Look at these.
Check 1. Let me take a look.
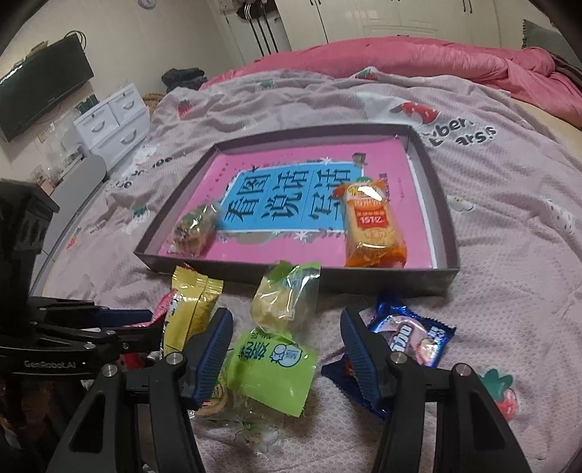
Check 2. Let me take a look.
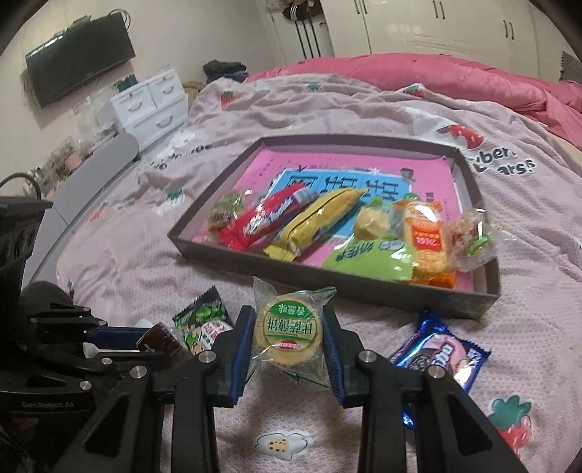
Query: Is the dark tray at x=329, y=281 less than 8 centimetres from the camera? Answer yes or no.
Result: No
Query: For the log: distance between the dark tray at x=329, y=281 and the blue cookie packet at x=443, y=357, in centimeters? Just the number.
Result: 9.4
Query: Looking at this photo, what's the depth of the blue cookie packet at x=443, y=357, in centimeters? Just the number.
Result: 10.3
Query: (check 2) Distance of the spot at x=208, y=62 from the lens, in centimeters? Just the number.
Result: 171.4
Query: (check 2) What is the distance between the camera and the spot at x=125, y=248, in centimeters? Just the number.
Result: 27.8
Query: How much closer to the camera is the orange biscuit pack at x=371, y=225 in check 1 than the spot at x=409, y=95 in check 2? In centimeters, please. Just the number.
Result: 24.3
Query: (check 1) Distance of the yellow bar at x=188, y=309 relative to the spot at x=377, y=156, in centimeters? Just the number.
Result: 26.1
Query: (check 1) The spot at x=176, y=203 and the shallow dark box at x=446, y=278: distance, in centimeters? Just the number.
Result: 30.3
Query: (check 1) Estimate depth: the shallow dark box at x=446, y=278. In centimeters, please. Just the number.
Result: 12.9
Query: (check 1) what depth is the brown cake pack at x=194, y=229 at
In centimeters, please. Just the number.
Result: 21.7
